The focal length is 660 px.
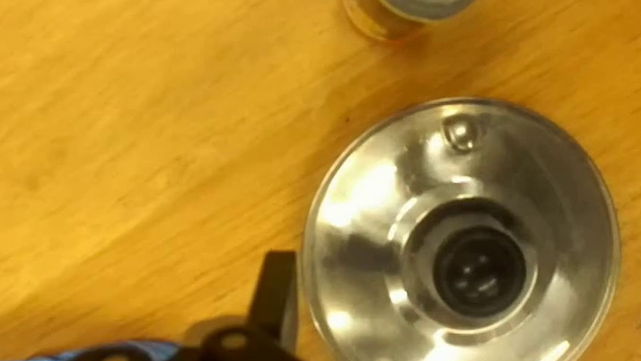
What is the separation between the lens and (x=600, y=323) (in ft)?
0.645

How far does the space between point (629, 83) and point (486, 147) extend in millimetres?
53

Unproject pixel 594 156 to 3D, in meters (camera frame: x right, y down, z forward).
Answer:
(0.085, -0.007, 0.200)

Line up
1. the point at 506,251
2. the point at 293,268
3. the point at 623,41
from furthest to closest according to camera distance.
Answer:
the point at 623,41 → the point at 506,251 → the point at 293,268

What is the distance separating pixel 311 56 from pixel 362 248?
0.193 feet

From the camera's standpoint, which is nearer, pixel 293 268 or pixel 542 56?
pixel 293 268

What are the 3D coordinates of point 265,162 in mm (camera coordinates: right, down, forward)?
(-16, -5, 200)

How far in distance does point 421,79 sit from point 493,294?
68 millimetres

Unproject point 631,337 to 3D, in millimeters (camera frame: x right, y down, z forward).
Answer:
(100, 50, 205)

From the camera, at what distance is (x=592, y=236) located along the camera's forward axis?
0.191 metres

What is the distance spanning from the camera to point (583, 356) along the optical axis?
20.5cm

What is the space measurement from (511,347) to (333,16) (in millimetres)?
111

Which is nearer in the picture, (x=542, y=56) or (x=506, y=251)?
(x=506, y=251)

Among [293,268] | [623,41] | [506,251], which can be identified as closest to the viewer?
[293,268]

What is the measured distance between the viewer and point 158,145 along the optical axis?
20.0cm

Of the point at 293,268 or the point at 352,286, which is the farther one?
the point at 352,286

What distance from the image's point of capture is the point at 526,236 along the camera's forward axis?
0.182 metres

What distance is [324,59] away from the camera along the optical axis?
0.646 feet

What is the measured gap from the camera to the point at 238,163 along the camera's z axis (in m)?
0.200

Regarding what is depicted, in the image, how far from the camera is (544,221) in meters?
0.187

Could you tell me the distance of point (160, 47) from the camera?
19.7cm

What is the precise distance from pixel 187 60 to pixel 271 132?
3.2cm

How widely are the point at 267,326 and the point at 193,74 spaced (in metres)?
0.099
